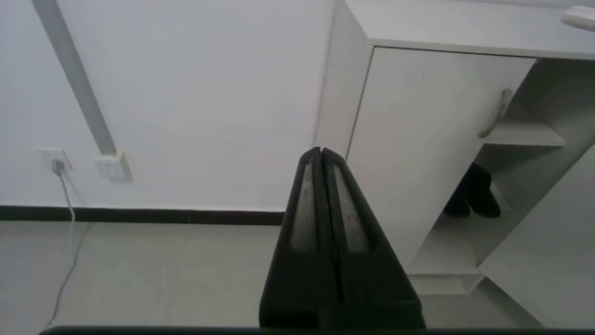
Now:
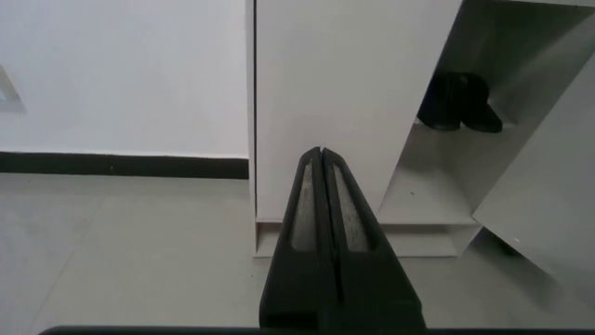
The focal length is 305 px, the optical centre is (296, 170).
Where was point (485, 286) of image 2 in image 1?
[486, 318]
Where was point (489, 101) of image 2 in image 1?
[491, 188]
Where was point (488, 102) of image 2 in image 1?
[490, 189]
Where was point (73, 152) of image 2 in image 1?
[163, 208]
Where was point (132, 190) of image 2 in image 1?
[209, 237]
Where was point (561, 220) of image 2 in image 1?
[542, 283]
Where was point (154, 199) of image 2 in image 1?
[228, 246]
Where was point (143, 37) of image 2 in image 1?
[234, 136]
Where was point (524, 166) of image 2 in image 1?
[517, 243]
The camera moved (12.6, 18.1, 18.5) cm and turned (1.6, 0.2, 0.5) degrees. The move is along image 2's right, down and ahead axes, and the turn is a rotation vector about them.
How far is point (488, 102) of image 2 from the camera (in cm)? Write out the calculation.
Same point in image 1: (490, 189)
Lens distortion: small
With the camera's turn undone = (490, 189) rotated by (-1.6, -0.2, -0.5) degrees = (489, 196)
Shift in y = 196 − 102 = 94 px
Pixels from centre = 196 − 170 = 26 px
Depth = (focal length × move down − pixels from centre × move ahead) ÷ shift = (305 × 18.1 − 26 × 18.5) ÷ 94 = (5520.5 − 481) ÷ 94 = 5039.5 ÷ 94 = 53.6 cm
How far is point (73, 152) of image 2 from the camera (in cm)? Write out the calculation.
Same point in image 1: (163, 208)
Lens distortion: small
With the camera's turn undone = (163, 208) rotated by (-1.6, -0.2, -0.5) degrees = (162, 218)
Shift in x = 162 − 73 = 89 px
Pixels from centre = 162 − 296 = -134 px
Depth = (focal length × move right − pixels from centre × move ahead) ÷ shift = (305 × 12.6 − (-134) × 18.5) ÷ 89 = (3843 − (-2479)) ÷ 89 = 6322 ÷ 89 = 71.0 cm
